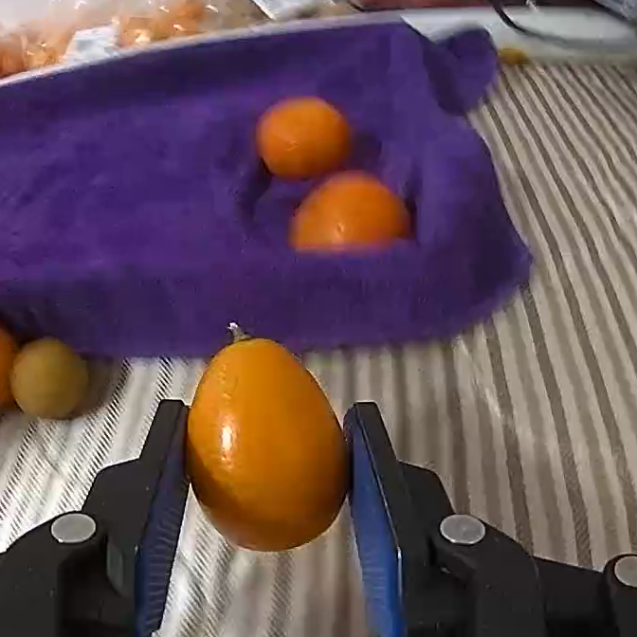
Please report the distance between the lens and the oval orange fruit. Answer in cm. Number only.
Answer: 9.9
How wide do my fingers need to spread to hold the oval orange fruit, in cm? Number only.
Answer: 3.0
